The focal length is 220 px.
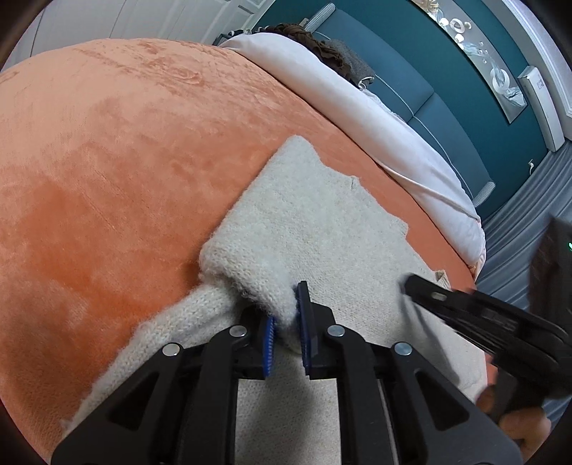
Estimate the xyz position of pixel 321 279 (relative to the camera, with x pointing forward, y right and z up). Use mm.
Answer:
(142, 24, -30)

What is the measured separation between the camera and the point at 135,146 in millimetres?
111

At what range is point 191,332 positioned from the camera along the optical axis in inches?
3.25

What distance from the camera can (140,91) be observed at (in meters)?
0.142

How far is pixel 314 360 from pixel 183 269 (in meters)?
0.075

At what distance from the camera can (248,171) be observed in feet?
0.577

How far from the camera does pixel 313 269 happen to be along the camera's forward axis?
0.144 meters

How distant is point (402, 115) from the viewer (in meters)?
1.197

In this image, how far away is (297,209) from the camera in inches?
6.65

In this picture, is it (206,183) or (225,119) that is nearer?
(206,183)

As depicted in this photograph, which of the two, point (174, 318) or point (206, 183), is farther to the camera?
point (206, 183)

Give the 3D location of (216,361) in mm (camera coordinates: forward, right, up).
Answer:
(60, -22, -41)

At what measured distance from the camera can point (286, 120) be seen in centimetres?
32.1

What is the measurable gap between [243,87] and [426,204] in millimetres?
751

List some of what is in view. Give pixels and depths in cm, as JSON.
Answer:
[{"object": "orange blanket", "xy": [107, 161], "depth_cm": 9.2}, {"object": "teal headboard", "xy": [428, 100], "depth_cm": 111.1}, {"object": "small cream knit sweater", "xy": [314, 215], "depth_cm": 17.8}, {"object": "white duvet", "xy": [357, 118], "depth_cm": 56.0}]

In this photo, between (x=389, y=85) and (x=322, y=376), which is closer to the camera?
(x=322, y=376)

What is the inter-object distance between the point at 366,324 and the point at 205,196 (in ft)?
0.467

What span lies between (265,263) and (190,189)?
0.068 metres
